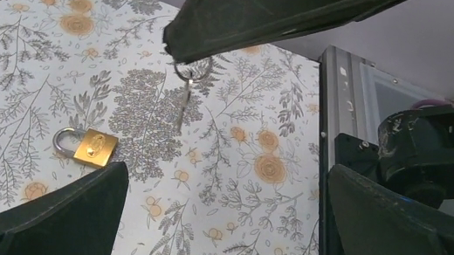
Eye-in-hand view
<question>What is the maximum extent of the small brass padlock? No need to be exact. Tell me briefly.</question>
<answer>Probably 0.06 meters.</answer>
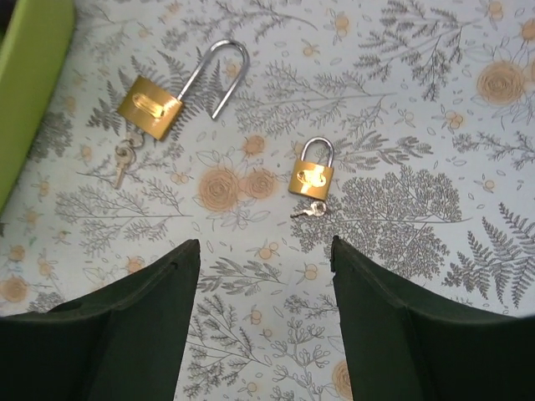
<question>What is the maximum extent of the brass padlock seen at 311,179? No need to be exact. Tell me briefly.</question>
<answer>Probably 0.06 meters.</answer>
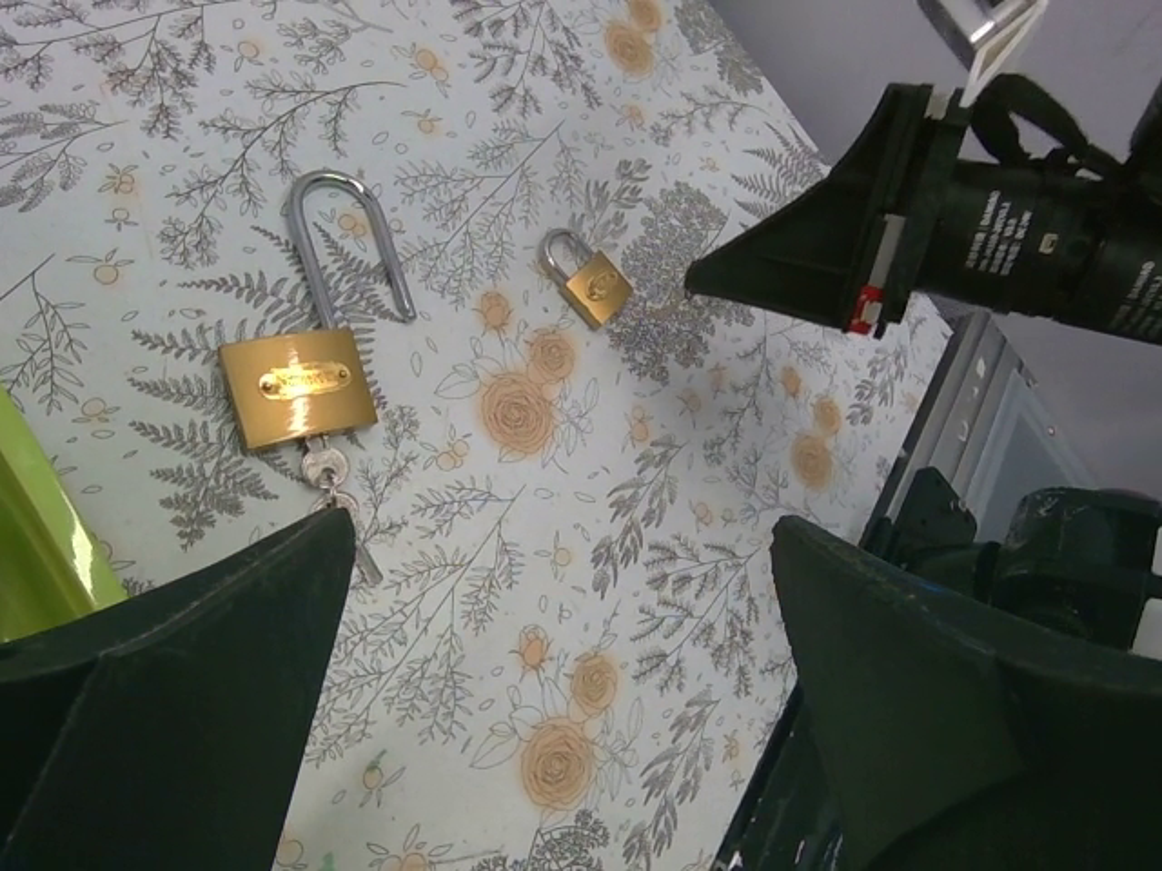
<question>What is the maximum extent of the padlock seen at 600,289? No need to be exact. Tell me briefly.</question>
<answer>Probably 0.06 meters.</answer>
